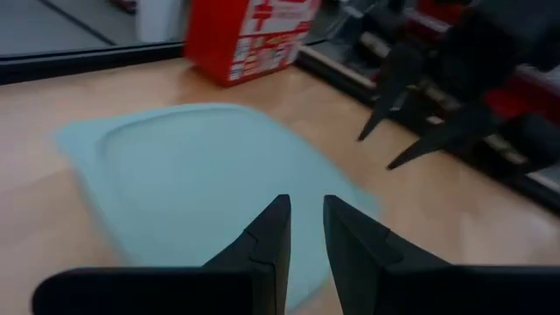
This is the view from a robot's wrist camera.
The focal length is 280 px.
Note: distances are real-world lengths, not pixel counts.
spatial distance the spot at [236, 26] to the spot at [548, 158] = 34.2 cm
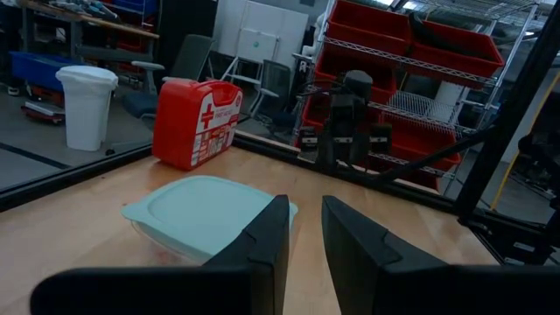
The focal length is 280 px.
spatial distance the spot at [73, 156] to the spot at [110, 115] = 102.1 cm
